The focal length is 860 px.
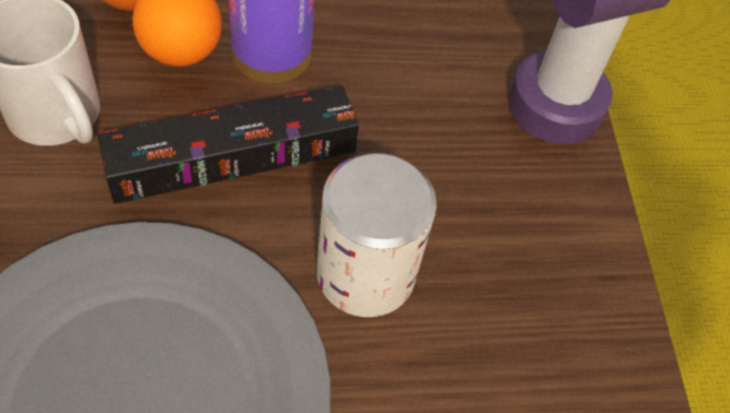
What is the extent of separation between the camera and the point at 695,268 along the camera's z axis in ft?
4.89

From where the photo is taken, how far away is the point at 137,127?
0.65 meters

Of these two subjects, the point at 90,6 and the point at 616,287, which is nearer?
the point at 616,287

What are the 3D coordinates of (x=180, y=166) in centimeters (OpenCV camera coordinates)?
(-13.9, -3.0, 64.5)

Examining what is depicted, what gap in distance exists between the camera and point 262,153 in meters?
0.66

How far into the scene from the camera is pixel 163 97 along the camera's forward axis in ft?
2.36

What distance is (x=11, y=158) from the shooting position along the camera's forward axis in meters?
0.67

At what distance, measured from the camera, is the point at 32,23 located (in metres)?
0.67

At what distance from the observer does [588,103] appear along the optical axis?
710 millimetres

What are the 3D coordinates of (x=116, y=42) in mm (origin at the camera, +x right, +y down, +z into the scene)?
(-216, -144, 747)

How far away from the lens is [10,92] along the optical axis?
62.9 cm

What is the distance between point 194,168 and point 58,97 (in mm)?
113

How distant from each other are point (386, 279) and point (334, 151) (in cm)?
15.7

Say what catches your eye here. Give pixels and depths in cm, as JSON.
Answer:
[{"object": "can", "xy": [373, 233], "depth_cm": 53.8}, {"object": "box", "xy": [227, 143], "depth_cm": 65.3}, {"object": "mug", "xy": [44, 83], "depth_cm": 62.4}]

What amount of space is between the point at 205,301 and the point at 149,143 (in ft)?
0.42

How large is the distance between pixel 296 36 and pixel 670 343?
1.239ft
